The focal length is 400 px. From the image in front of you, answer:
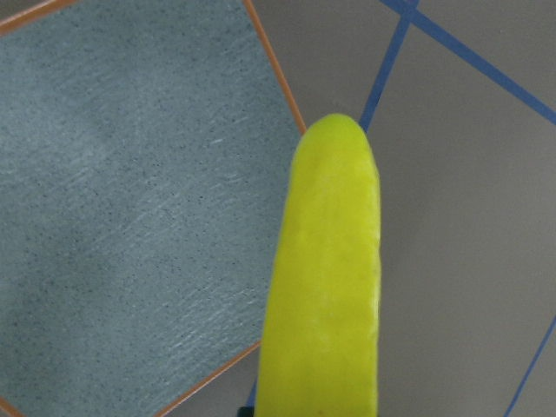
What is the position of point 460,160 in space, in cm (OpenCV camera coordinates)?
(16.7, -4.6, 36.8)

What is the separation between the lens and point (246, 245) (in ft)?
0.795

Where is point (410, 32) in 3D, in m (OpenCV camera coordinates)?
(0.101, -0.135, 0.307)

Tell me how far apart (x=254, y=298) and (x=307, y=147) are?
12.5cm

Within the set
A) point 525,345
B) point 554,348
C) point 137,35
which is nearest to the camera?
point 137,35

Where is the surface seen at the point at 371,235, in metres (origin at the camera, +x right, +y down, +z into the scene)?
(0.034, 0.009, 0.149)

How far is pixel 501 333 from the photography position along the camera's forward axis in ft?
1.580

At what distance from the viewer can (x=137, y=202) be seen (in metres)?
0.212

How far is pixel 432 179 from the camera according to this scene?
361mm

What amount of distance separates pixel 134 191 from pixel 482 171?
0.323 metres

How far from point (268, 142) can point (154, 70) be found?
0.069 m

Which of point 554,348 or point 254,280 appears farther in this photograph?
point 554,348

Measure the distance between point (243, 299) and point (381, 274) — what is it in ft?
0.544

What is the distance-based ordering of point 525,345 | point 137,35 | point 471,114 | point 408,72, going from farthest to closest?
point 525,345 > point 471,114 > point 408,72 > point 137,35

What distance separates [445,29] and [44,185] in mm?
305

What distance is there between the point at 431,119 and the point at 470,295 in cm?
20.9

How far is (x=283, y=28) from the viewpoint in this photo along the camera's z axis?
0.266 meters

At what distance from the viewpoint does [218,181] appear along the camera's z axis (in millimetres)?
222

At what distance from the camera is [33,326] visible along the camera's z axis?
204 millimetres

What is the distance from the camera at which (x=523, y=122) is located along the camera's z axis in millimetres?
388

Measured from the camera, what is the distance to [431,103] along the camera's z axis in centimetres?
33.5

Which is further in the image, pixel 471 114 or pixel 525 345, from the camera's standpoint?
pixel 525 345

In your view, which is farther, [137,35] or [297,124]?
[297,124]
